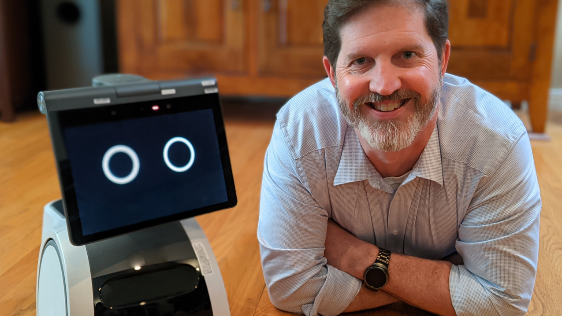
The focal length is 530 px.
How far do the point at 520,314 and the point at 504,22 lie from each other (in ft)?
5.10

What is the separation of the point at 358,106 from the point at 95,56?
201 cm

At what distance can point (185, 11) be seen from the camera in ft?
7.86

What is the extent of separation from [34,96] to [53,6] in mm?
484

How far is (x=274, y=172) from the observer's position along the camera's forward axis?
1063 millimetres

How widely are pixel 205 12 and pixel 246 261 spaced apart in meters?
1.41

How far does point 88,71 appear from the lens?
8.69ft

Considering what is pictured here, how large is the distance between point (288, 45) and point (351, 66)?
145cm

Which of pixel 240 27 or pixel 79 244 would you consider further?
pixel 240 27

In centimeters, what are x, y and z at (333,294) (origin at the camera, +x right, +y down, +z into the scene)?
(10, 27, 103)

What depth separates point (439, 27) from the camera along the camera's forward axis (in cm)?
97

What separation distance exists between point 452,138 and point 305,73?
1.48 m

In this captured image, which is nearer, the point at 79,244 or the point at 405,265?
the point at 79,244

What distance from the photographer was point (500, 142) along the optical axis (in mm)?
940

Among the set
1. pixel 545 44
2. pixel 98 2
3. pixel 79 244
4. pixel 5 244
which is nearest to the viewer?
pixel 79 244

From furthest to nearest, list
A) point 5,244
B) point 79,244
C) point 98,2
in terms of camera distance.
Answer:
1. point 98,2
2. point 5,244
3. point 79,244

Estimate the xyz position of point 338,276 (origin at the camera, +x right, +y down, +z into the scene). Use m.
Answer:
(0.11, 0.23, 1.03)

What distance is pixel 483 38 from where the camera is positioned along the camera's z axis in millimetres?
2202

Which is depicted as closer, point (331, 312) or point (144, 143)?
point (144, 143)

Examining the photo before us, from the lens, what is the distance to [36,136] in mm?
2293

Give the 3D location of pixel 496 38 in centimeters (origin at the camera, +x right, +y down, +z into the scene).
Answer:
(90, -50, 220)

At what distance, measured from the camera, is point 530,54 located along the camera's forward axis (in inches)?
87.2

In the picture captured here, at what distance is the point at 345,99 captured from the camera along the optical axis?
0.99 metres
